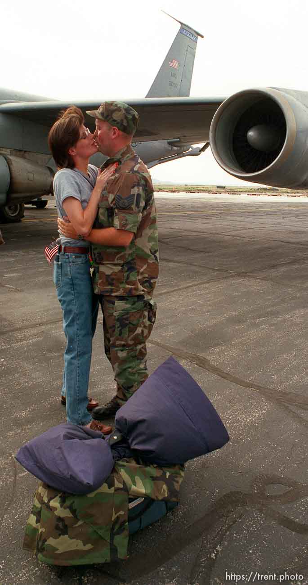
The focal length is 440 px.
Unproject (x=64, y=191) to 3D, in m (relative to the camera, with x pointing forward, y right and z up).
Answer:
(2.26, -0.47, 0.53)

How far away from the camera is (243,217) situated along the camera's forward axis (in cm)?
1742

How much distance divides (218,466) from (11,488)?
1029mm

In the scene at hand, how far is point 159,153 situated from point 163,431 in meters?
13.0

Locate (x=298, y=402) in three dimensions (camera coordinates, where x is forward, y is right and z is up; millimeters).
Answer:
(2879, 958, -730)

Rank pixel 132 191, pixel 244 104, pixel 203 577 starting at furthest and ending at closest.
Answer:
pixel 244 104, pixel 132 191, pixel 203 577

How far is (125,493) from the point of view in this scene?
1.61 m

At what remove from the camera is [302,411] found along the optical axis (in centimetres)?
278

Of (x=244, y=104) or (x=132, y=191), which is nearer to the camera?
(x=132, y=191)

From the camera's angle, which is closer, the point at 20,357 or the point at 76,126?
the point at 76,126

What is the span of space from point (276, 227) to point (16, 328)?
11.0 m

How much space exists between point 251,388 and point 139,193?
64.7 inches

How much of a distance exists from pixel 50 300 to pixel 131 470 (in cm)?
378

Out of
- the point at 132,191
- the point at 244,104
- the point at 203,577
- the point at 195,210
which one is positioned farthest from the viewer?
the point at 195,210

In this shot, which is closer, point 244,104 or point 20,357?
point 20,357

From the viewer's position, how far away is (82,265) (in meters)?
2.45

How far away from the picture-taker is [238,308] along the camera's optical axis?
16.5 ft

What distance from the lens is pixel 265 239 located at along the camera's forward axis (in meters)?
10.9

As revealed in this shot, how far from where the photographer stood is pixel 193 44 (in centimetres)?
1469

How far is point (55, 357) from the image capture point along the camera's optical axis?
11.7ft

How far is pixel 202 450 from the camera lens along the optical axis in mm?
1802

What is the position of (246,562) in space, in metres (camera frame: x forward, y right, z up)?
(1.64, 0.35, -1.02)

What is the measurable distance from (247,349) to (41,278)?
11.8ft
